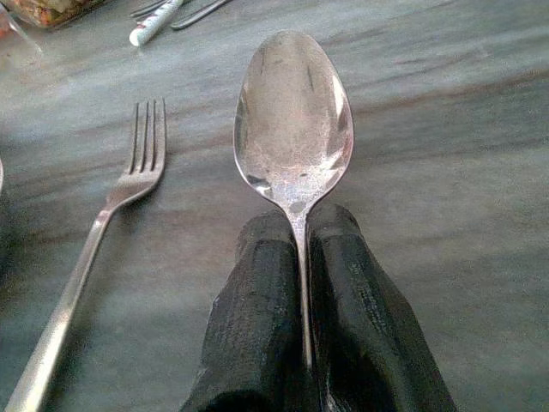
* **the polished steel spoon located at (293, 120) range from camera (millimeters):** 122
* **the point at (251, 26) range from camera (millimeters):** 214
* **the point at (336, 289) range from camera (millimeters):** 68
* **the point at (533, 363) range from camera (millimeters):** 69
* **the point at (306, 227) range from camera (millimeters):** 101
